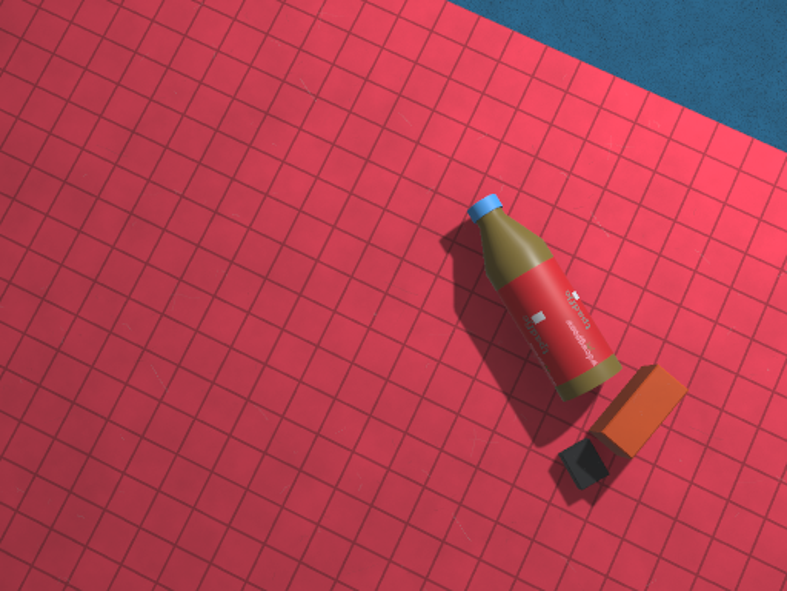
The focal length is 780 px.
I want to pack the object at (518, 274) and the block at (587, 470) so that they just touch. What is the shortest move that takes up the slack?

~40 millimetres

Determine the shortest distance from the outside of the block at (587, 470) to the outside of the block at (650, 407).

~7 millimetres

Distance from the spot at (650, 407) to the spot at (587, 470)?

~79 millimetres

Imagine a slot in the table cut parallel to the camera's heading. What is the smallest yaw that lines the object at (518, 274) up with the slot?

~27°

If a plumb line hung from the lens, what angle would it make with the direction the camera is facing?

~7°

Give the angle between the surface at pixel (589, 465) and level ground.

~0°

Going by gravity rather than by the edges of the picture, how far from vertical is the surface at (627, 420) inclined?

~90°

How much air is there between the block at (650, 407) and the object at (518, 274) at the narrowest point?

~19 millimetres

